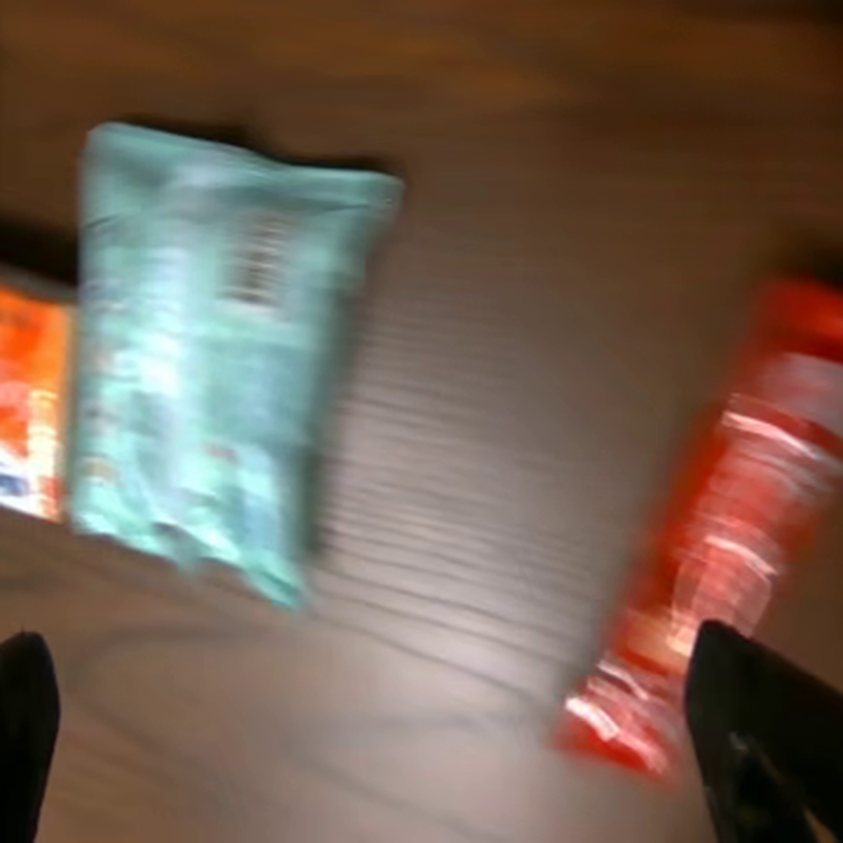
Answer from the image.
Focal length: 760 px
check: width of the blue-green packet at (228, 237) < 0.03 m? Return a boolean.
False
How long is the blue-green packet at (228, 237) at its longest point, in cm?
It comes to about 12.9 cm.
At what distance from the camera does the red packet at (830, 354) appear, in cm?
Maybe 17.6 cm.
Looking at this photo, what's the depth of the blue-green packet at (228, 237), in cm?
About 20.6 cm from the camera.
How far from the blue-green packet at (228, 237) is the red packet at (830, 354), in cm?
About 15.2 cm, straight-line.
